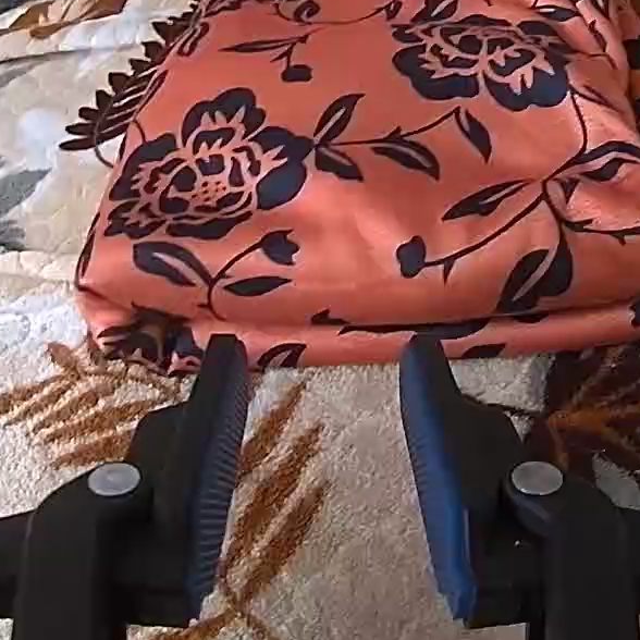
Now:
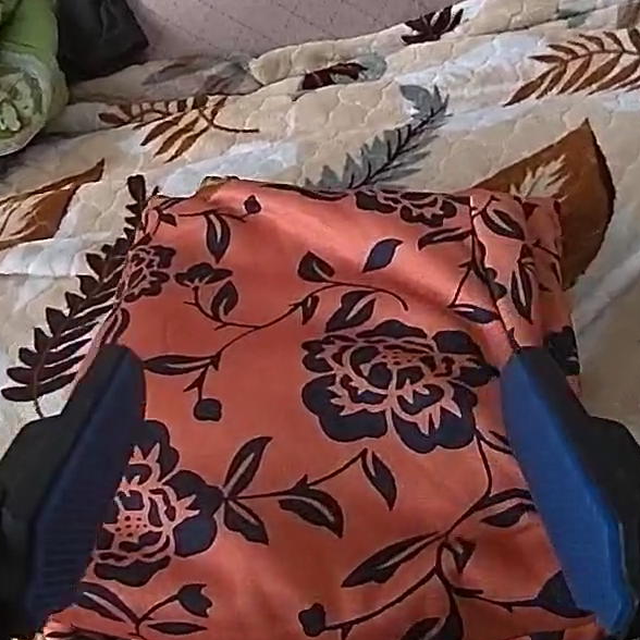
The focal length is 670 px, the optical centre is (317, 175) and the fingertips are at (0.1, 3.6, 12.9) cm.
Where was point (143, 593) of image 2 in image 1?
[221, 246]
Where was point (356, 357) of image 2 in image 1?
[445, 31]
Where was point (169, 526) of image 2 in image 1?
[252, 182]
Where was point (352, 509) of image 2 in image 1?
[446, 158]
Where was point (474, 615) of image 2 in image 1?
[583, 250]
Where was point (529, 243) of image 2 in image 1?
out of view
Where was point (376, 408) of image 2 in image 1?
[467, 71]
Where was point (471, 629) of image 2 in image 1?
[581, 266]
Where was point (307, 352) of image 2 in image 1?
[396, 29]
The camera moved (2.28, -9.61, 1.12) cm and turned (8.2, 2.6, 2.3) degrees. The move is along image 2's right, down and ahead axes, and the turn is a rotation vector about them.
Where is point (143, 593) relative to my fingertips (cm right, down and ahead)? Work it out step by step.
Match in image 1: (221, 246)
Lens distortion: too large to triangulate
Estimated depth ≈ 20.4 cm
Right of the camera ≈ -6.4 cm
Down from the camera ≈ 15.3 cm
From the fingertips = (right, down, depth) - fingertips = (-6.4, 15.3, 20.4) - (0.1, 3.6, 12.9) = (-6.5, 11.7, 7.5) cm
Between the fingers? no
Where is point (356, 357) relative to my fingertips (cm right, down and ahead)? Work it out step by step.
Match in image 1: (445, 31)
Lens distortion: small
Without the rotation = (445, 31) rotated by (-8.2, -2.6, -2.3) degrees = (408, 125)
Disparity in y = 125 - 357 = -232 px
Pixels from centre = 125 - 175 = -50 px
Depth = (focal length * move down - pixels from centre * move ahead) / disparity = (670 * (-9.61) - (-50) * 1.12) / (-232) = (-6438.7 - (-56)) / (-232) = -6382.7 / (-232) = 27.5 cm
Right of the camera ≈ 1.6 cm
Down from the camera ≈ 7.7 cm
From the fingertips = (right, down, depth) - fingertips = (1.6, 7.7, 27.5) - (0.1, 3.6, 12.9) = (1.5, 4.1, 14.6) cm
Between the fingers? no
